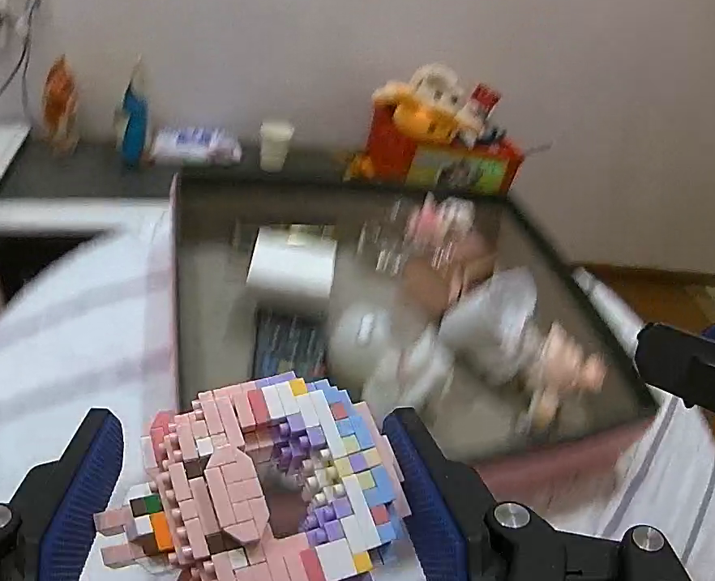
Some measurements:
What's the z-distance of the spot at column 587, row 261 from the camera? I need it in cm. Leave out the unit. 187.6
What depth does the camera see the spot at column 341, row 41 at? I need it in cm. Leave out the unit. 106.7
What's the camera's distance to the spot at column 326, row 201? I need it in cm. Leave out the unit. 37.1
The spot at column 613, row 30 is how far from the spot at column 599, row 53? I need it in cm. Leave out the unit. 9.2
